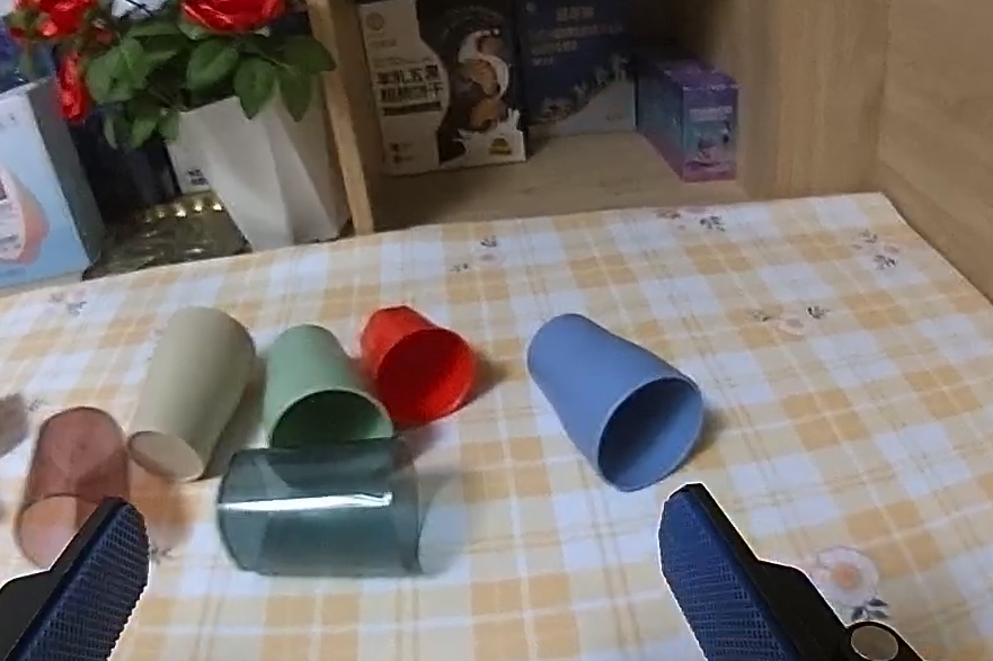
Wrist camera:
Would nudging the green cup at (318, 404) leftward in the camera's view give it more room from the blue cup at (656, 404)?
yes
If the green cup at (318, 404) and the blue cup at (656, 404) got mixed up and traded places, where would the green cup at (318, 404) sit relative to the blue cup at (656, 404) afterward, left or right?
right
